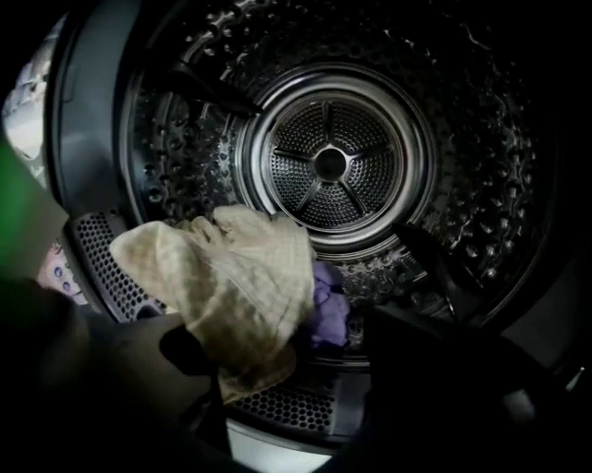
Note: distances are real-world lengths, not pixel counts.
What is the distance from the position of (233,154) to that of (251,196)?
14.3 centimetres

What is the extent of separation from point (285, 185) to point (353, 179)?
0.206 metres

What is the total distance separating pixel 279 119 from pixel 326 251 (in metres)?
0.421

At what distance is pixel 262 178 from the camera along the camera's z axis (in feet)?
1.405

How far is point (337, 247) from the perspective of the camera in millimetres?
417

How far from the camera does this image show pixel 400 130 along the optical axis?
267 millimetres

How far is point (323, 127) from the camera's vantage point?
12.87 inches

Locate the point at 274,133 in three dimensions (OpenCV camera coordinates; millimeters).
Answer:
(-63, -314, 359)

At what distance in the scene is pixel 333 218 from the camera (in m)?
0.428

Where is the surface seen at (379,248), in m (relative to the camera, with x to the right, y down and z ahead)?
(0.240, 0.029, 0.364)

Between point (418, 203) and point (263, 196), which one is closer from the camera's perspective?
point (418, 203)

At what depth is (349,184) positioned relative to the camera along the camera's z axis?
0.375m

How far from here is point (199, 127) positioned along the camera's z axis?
0.232 m

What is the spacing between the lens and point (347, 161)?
1.149 feet

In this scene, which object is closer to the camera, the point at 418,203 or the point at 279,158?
the point at 418,203

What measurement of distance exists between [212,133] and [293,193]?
11.29 inches
